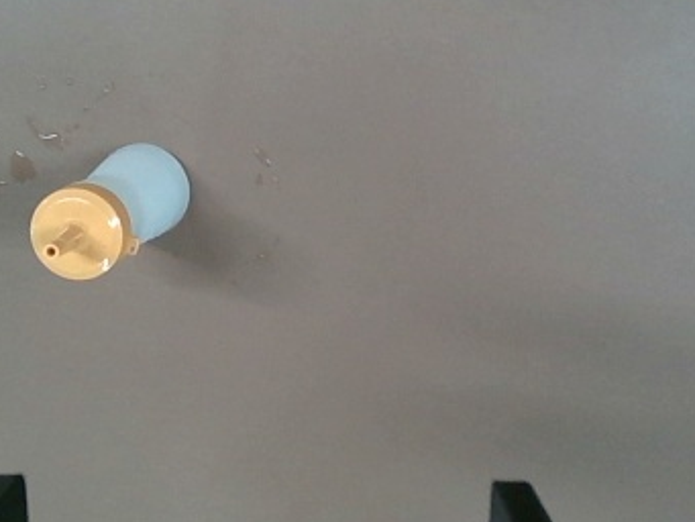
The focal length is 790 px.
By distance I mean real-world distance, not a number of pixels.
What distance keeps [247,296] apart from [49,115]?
0.203 metres

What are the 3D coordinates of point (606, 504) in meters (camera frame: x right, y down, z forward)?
(0.209, 0.197, 0.660)

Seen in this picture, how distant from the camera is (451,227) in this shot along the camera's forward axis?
23.73 inches

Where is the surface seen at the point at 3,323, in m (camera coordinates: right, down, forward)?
(-0.273, 0.049, 0.617)

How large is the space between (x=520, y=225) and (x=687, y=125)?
0.467ft

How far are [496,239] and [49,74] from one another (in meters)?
0.357

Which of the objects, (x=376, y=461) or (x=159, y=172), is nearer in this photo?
(x=159, y=172)

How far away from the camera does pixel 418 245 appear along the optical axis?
60.6 cm

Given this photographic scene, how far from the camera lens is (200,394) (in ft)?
2.079

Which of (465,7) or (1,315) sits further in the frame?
(1,315)

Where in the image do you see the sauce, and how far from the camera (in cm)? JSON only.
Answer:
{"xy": [98, 213], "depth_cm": 43.0}

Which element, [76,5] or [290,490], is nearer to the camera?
[76,5]

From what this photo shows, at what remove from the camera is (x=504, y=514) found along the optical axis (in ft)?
0.459

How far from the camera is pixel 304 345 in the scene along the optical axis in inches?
24.58

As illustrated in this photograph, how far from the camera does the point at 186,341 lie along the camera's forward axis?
62.2 cm

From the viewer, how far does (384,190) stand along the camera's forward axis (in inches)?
23.42

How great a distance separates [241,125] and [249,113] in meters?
0.011

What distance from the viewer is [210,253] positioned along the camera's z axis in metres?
0.605
